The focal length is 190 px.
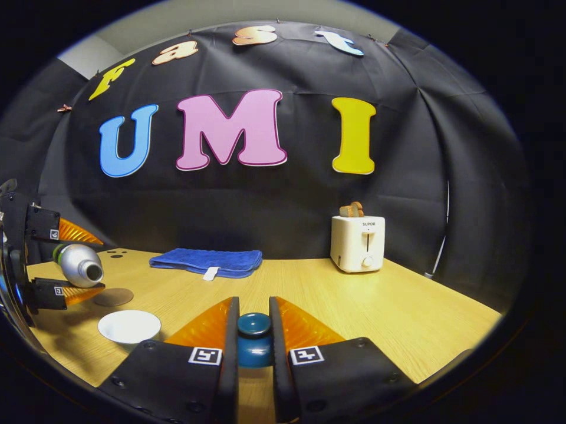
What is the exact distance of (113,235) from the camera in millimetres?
605

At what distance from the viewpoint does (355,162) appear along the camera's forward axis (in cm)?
60.6

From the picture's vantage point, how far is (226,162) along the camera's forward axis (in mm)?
588

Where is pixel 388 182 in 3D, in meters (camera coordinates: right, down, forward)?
(0.399, -0.123, 0.618)

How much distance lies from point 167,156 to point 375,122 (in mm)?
778

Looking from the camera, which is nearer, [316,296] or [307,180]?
[316,296]

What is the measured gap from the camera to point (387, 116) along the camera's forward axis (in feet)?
1.846

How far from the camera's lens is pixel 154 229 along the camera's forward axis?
62.3cm

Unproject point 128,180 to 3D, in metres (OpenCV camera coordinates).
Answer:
(-0.609, -0.152, 0.556)

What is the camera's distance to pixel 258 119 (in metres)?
0.558

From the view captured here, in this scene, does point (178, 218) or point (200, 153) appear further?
point (178, 218)

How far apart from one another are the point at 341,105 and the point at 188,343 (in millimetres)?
753

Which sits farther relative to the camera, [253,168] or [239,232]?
[239,232]

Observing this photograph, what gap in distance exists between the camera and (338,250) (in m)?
0.542

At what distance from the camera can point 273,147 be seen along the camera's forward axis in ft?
1.919

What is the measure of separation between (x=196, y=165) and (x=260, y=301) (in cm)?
52.2

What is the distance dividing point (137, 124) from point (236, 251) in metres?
0.713

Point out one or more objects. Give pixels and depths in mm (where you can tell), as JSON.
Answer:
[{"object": "bottle", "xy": [79, 263]}, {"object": "wooden table", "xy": [375, 305], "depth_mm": 288}, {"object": "dark teal lid", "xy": [253, 341], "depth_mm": 88}, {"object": "round brown coaster", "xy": [113, 296], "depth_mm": 238}, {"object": "white toaster", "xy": [358, 242], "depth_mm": 469}, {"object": "folded blue towel", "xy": [208, 261], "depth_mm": 551}]
